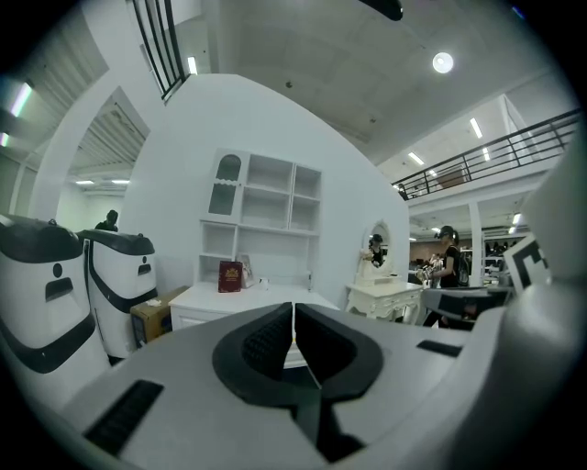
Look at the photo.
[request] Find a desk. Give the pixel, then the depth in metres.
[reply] (241, 299), 0.83 meters
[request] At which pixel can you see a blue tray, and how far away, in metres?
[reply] No blue tray in view, so I can't say.
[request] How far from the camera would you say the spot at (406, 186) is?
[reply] ~4.50 meters
